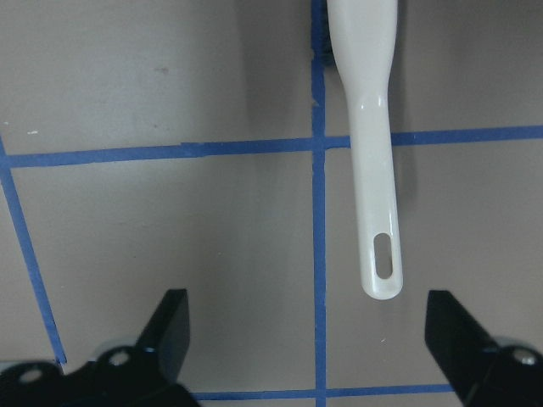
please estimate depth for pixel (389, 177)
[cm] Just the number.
23.4
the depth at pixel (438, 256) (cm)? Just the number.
32.9
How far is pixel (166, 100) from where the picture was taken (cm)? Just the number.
28.4
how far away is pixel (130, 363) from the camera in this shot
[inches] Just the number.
3.7
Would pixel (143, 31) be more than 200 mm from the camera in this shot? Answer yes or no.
yes
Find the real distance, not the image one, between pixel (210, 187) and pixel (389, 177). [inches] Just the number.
5.4
